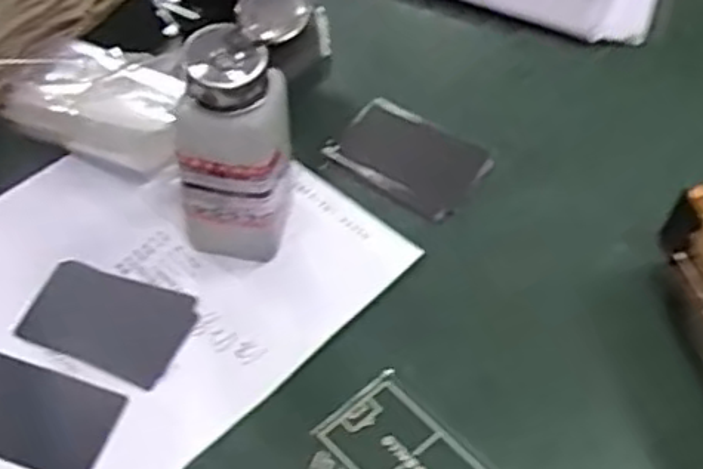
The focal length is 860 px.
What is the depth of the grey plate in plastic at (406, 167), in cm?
53.6
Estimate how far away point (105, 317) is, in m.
0.471
